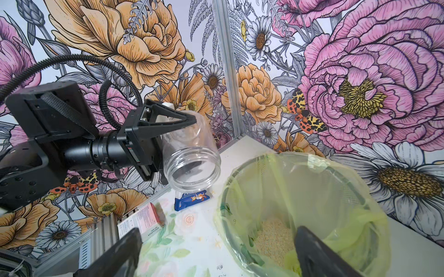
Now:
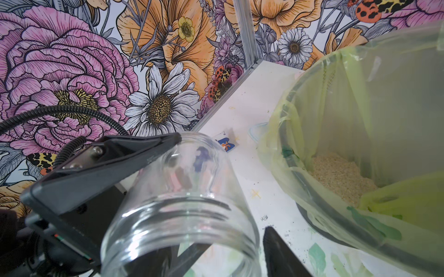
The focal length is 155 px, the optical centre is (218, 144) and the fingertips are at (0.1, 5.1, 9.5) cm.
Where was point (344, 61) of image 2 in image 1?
[269, 160]
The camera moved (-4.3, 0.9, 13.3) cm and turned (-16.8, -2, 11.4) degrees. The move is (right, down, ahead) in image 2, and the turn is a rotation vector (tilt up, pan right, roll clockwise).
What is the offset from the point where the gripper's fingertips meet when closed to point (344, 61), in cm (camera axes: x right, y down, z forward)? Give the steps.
In image 1: (269, 160)
Lens distortion: small
Without the rotation = (269, 160) rotated by (16.8, 2, -11.4) degrees = (274, 103)
Disparity in x = 274 - 344 = -70 px
Pixels from centre = 274 - 218 = 56 px
Depth = (focal length * move right - pixels from centre * move ahead) / disparity = (155 * (-4.3) - 56 * 13.3) / (-70) = (-666.5 - 744.8) / (-70) = -1411.3 / (-70) = 20.2 cm
Right of the camera ~ 16.5 cm
Down from the camera ~ -10.2 cm
Offset = (right, down, depth) - fingertips = (16.5, -10.2, 20.2) - (0.1, 5.1, 9.5) = (16.4, -15.3, 10.7) cm
Between the fingers? no
